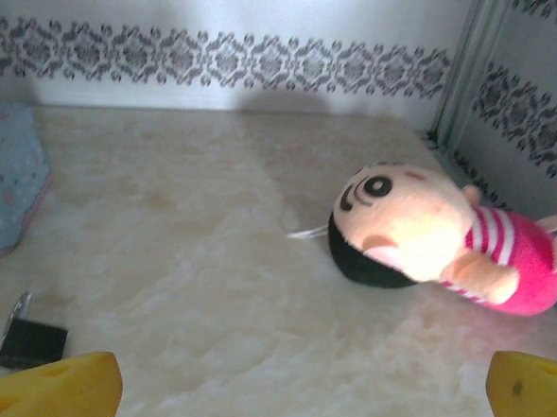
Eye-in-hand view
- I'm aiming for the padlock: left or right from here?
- Left, no doubt.
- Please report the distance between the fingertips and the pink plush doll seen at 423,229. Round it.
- That's about 7 inches.
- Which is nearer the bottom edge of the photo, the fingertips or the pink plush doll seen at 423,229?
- The fingertips are nearer the bottom of the photo than the pink plush doll seen at 423,229.
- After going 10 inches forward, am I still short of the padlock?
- no
